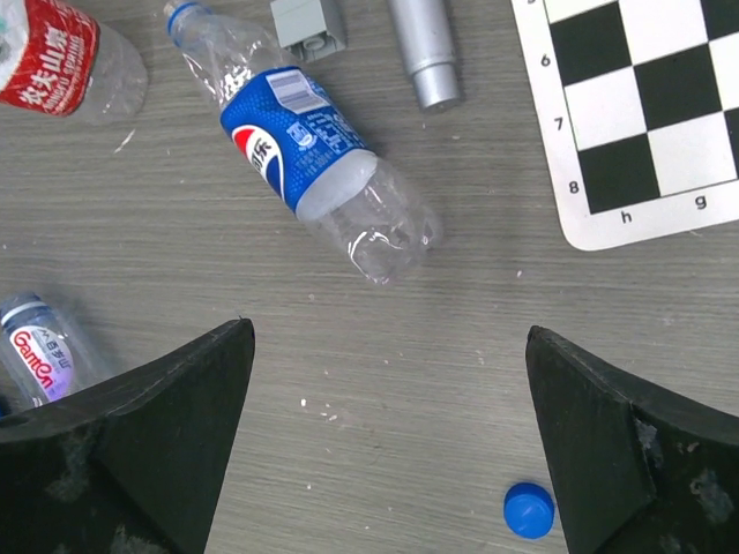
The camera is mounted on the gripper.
For the nearly plain bottle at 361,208 to end up at the blue cap at 528,504, does it shift right or left?
right
In comparison with the chessboard at 708,98, is the nearly plain bottle positioned left or right in the photo?
left
If I nudge the gripper to the left, will it move toward the silver cylinder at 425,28? Yes or no?
no
For reaching the nearly plain bottle, does the blue cap at 528,504 go up or down in the picture?
up
Direction in the image for moving the blue cap at 528,504 to the chessboard at 708,98? Answer up or down.
up
